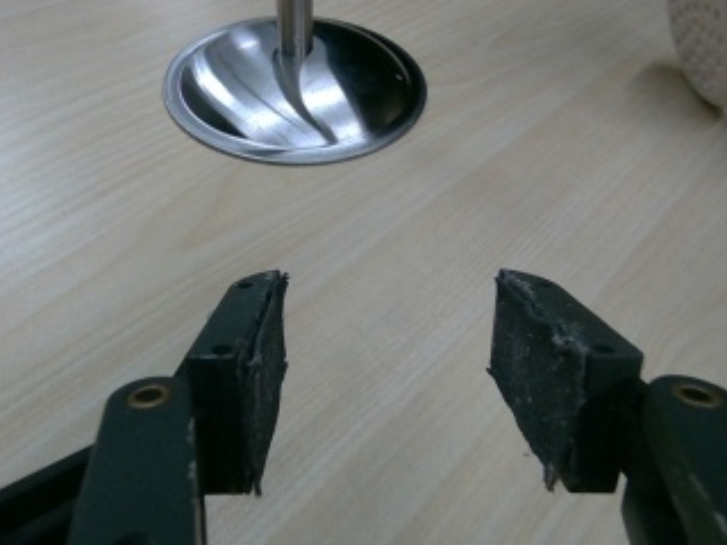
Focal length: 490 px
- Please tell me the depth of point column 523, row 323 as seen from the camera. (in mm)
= 89
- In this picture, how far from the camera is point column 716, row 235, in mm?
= 233
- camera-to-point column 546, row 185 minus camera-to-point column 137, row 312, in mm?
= 64
